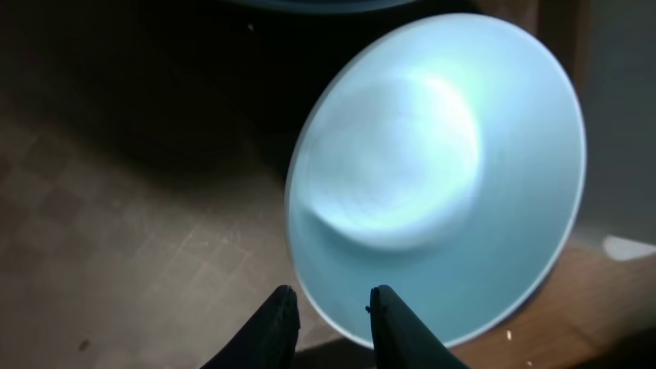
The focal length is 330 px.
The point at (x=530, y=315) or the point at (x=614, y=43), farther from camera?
the point at (x=530, y=315)
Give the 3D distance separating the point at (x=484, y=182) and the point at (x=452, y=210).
2.0 centimetres
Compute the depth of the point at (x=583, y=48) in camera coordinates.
16.0 centimetres
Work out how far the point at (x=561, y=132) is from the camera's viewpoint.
12.9 centimetres
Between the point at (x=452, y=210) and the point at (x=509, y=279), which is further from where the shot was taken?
the point at (x=452, y=210)
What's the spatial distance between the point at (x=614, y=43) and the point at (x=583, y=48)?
1.1 centimetres
